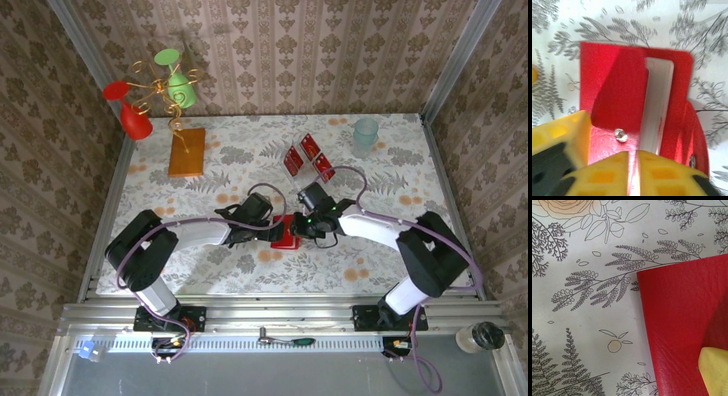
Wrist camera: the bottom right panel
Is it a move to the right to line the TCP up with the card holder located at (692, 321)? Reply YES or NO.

YES

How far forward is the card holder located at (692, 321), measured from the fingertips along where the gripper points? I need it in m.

0.014

